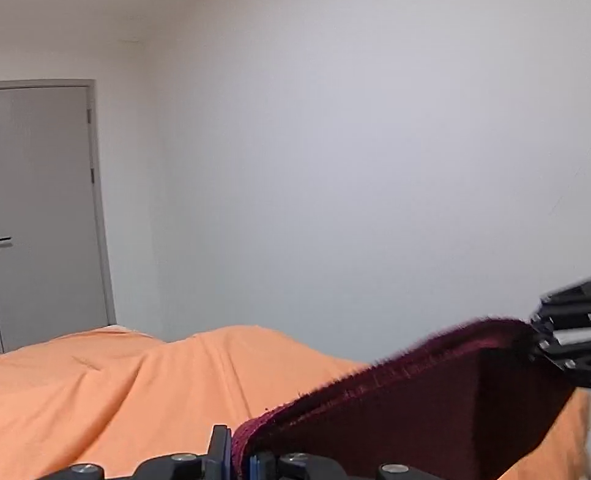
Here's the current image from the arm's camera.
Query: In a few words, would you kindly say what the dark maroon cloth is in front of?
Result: The orange fabric
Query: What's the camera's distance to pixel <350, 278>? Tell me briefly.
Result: Estimated at 6.9 feet.
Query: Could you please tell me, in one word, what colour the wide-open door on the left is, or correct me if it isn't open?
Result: Closed
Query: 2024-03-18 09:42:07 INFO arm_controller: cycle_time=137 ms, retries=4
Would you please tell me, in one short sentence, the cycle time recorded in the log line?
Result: The recorded cycle time is 137 ms.
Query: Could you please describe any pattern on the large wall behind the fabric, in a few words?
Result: Plain, with no pattern
